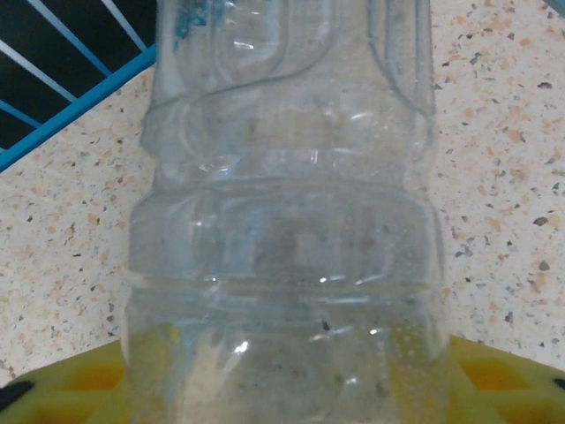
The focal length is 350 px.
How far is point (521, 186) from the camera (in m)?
0.102
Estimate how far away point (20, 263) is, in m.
0.119
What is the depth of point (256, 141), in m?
0.114
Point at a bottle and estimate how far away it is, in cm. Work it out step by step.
Pixel: (285, 247)
Opposite edges: (133, 212), (434, 212)
Size in pixels = 434 - 133 = 301 px
True size ~ 9.7 cm
Depth = focal length * true size / size in pixels = 350 * 9.7 / 301 = 11.3 cm
